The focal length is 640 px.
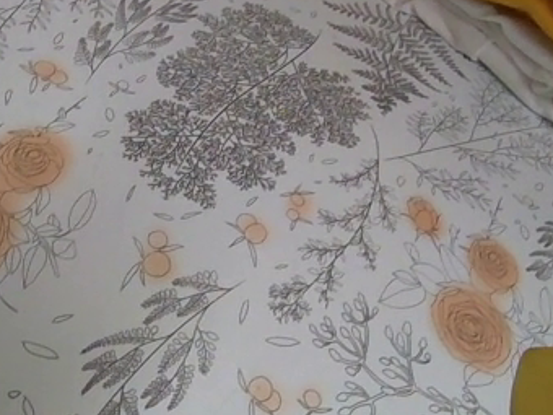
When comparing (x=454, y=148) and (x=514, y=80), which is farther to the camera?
(x=514, y=80)

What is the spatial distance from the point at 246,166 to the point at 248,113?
34 mm

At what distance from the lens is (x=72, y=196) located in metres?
0.25

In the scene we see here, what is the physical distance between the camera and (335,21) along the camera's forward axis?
1.258 ft

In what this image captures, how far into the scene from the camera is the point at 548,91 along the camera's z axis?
396mm

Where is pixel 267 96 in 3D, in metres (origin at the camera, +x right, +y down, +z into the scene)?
(-0.005, -0.057, 0.323)

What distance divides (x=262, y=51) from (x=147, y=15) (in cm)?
6.5

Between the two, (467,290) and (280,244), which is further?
(467,290)

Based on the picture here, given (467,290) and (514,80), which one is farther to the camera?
(514,80)

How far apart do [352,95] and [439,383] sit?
15.5 centimetres

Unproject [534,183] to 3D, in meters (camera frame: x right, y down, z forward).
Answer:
(0.140, -0.015, 0.370)

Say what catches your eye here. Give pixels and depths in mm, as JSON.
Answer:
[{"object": "plain white cloth t-shirt", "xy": [477, 43], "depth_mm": 407}]

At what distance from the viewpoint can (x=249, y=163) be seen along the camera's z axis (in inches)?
11.57

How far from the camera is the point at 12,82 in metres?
0.26

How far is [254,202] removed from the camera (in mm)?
283

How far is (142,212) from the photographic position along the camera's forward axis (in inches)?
10.09

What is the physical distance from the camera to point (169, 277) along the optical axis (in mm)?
246

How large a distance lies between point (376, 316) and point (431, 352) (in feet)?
0.09
